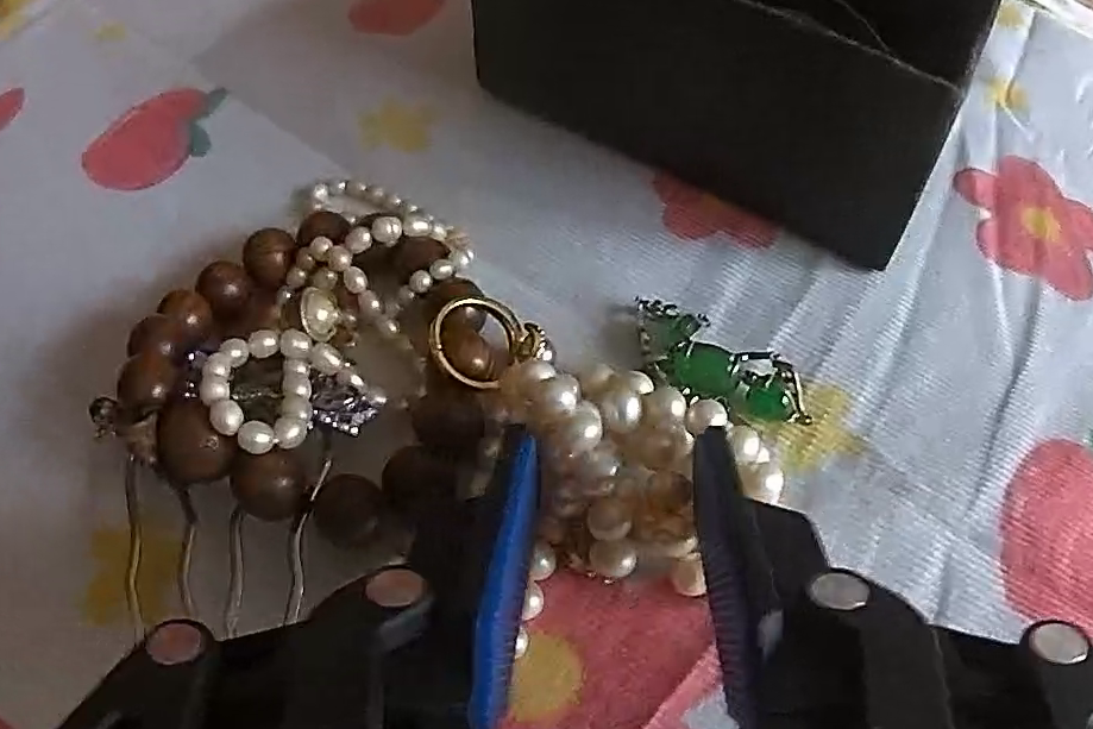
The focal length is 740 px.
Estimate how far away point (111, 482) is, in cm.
12.4
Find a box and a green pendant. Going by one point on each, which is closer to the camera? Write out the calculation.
Box: at (609, 23), depth ≈ 16.8 cm
Green pendant: at (754, 388), depth ≈ 14.6 cm
Depths: 14.6 < 16.8
Closer to the camera: green pendant
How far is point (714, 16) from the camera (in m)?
0.15
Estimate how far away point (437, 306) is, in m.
0.15
